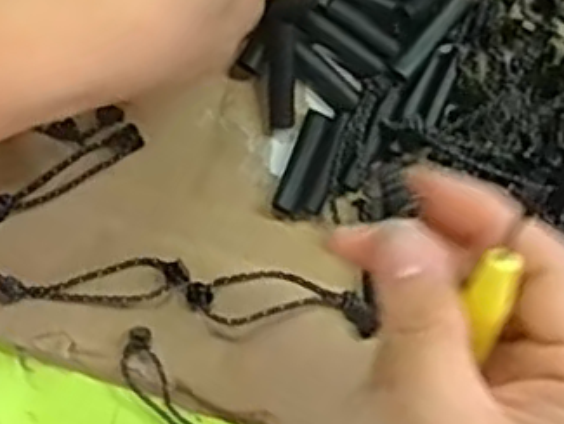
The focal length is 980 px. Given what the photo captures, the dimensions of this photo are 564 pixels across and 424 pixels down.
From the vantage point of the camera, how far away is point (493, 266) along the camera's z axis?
0.826ft

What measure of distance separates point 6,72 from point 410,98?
0.516 feet

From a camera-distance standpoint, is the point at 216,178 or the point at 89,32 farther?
the point at 216,178

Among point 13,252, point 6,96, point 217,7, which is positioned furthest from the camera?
point 13,252

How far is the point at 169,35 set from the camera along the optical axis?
0.272 meters

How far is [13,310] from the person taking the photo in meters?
0.336

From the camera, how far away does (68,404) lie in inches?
13.65

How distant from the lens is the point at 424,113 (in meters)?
0.354

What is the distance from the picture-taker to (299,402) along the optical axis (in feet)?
1.138

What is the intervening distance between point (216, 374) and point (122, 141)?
8.8cm

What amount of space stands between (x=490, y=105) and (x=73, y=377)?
0.580 ft

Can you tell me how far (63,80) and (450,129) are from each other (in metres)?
0.152

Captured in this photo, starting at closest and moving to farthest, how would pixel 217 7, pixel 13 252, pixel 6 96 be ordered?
pixel 6 96 → pixel 217 7 → pixel 13 252

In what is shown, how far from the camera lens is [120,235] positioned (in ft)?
1.131

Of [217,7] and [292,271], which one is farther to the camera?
[292,271]

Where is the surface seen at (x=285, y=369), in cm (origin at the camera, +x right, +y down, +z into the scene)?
(0.0, 5.5, 34.7)

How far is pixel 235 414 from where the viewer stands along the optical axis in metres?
0.349

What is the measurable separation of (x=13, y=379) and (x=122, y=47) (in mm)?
143

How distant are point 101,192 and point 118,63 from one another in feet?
0.287

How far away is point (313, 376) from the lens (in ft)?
1.136

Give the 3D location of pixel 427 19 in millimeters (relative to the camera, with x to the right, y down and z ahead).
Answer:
(50, -67, 349)

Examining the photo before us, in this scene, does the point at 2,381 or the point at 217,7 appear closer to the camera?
the point at 217,7

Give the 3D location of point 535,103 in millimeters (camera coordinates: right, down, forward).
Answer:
(87, -38, 354)
